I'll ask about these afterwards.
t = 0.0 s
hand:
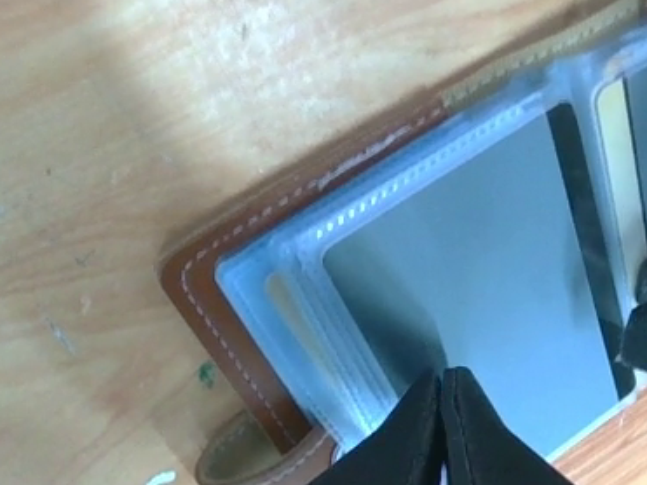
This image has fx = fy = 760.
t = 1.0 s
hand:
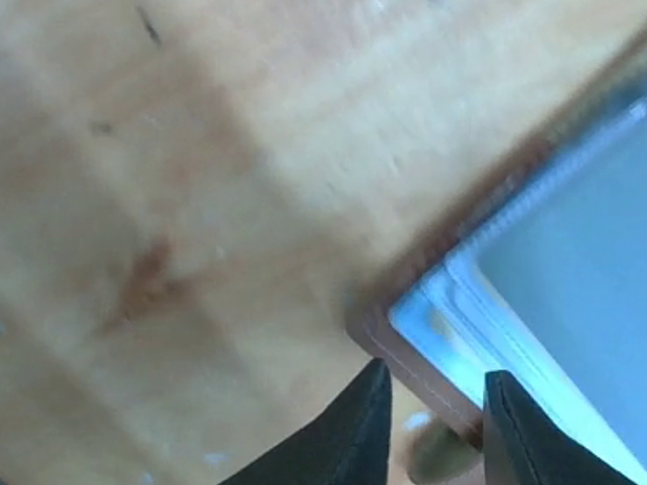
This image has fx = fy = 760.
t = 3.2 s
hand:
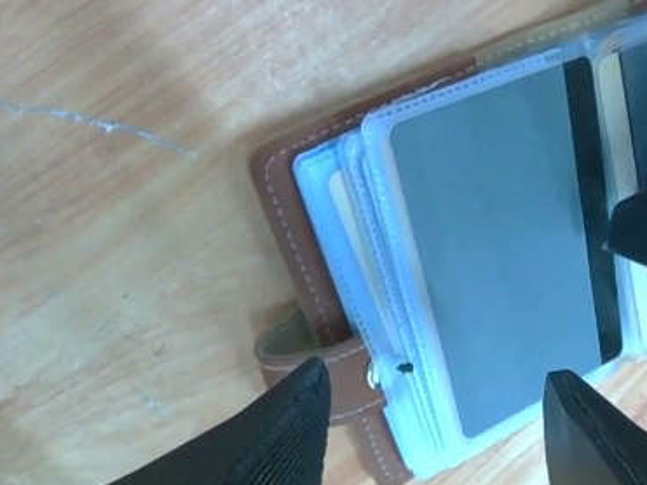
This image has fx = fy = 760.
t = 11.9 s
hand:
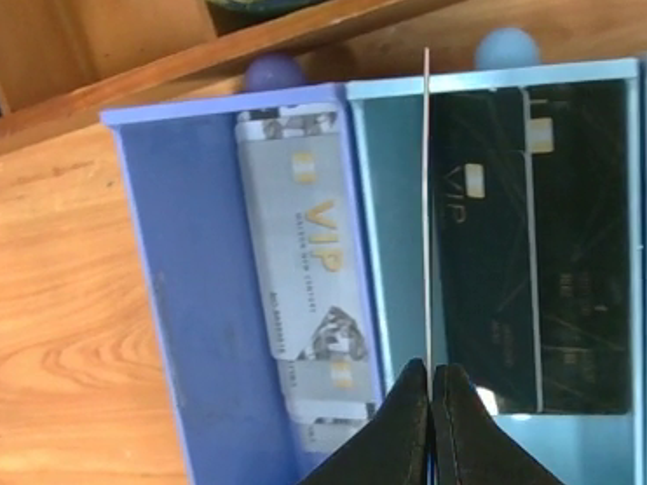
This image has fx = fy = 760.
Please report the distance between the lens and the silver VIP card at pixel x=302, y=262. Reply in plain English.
Looking through the camera, the silver VIP card at pixel x=302, y=262 is about 292 mm away.
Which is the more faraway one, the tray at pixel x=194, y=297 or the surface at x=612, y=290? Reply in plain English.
Depth comparison of the tray at pixel x=194, y=297 and the surface at x=612, y=290: the farther is the tray at pixel x=194, y=297.
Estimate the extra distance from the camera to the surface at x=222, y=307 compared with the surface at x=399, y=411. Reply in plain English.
The difference in camera distance, the surface at x=222, y=307 minus the surface at x=399, y=411, is 167 mm.
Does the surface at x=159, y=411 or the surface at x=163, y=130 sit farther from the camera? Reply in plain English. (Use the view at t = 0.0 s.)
Out of the surface at x=159, y=411 and the surface at x=163, y=130, the one further from the camera is the surface at x=159, y=411.
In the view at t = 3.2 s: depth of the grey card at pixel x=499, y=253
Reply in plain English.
The z-distance from the camera to the grey card at pixel x=499, y=253 is 179 mm.
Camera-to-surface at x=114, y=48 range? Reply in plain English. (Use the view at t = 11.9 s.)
The distance from the camera to the surface at x=114, y=48 is 309 mm.
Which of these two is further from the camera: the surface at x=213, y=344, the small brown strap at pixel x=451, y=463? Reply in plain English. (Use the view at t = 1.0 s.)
Comparing how far the surface at x=213, y=344 and the small brown strap at pixel x=451, y=463 are from the camera, the farther is the small brown strap at pixel x=451, y=463.
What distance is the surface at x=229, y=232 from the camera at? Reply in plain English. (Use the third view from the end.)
The range from the camera to the surface at x=229, y=232 is 145 mm.
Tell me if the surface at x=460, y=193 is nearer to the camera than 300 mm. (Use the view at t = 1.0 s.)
yes
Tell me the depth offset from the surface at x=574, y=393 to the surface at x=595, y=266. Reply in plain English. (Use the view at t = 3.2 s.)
Depth-wise, the surface at x=595, y=266 exceeds the surface at x=574, y=393 by 69 mm.
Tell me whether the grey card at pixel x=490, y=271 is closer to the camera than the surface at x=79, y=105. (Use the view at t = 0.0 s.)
no
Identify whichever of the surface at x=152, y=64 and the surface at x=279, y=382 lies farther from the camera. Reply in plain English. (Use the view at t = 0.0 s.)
Comparing the surface at x=279, y=382 and the surface at x=152, y=64, the more distant object is the surface at x=279, y=382.
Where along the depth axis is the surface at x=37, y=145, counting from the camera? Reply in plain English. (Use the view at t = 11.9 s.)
The z-distance from the camera to the surface at x=37, y=145 is 337 mm.
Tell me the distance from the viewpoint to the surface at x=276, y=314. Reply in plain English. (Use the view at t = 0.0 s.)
Looking through the camera, the surface at x=276, y=314 is about 138 mm away.
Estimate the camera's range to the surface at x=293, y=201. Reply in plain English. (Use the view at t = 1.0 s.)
Looking through the camera, the surface at x=293, y=201 is about 145 mm away.
